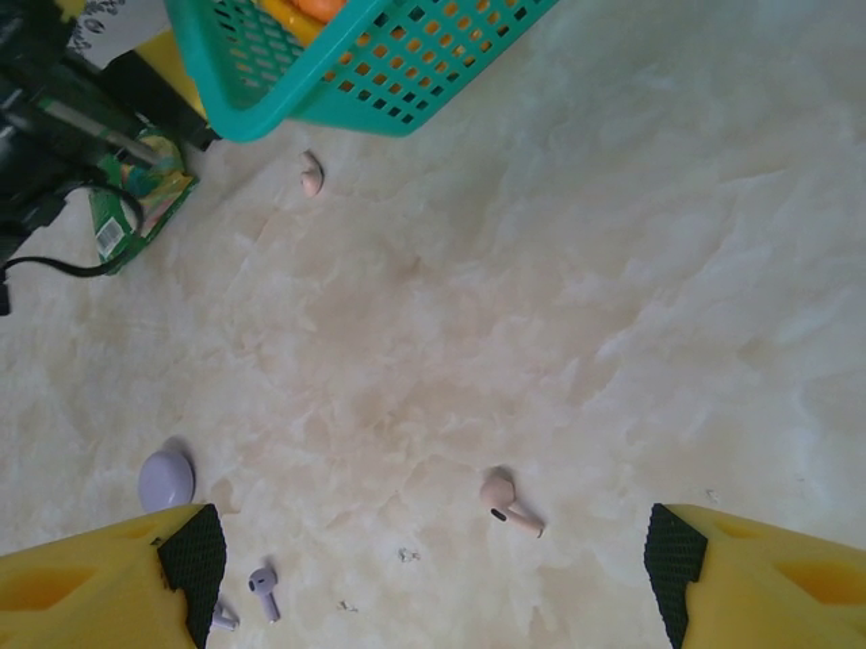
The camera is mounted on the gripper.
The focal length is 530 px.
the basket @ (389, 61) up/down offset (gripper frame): Up by 7.7 centimetres
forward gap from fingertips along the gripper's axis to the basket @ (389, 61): 18.5 centimetres
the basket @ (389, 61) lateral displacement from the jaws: Left by 1.9 centimetres
